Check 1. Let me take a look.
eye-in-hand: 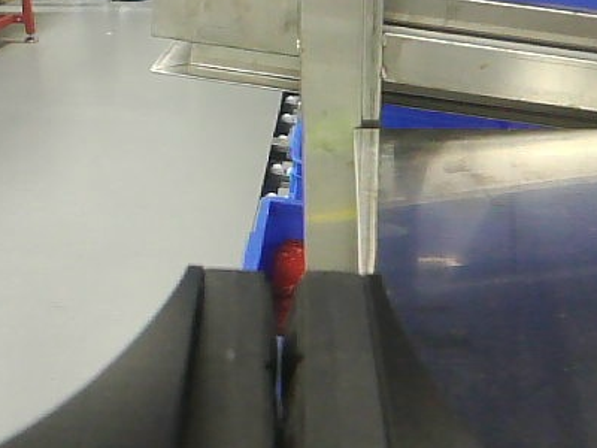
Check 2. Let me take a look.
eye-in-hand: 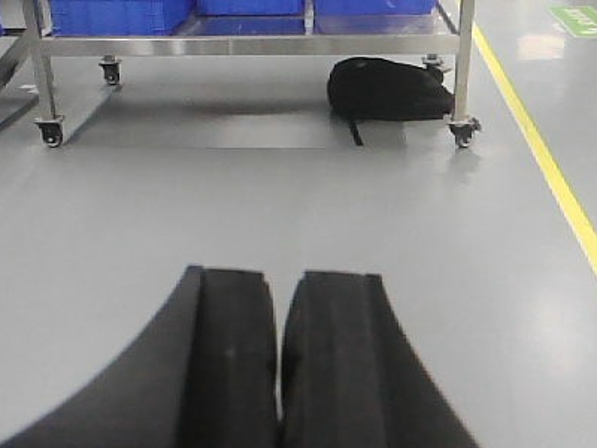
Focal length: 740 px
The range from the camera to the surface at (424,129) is 259.2 cm.
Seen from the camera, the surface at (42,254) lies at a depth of 189.5 cm.
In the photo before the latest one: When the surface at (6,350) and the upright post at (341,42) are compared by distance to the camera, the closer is the upright post at (341,42).
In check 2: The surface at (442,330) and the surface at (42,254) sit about 101.6 cm from each other.
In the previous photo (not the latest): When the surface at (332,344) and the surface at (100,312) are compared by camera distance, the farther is the surface at (100,312).
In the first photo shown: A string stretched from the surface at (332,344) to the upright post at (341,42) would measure 43.4 cm.
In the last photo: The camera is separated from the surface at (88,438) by 7.3 cm.
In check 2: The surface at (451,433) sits 8.4 cm from the camera.
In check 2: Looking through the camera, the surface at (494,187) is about 226.3 cm away.
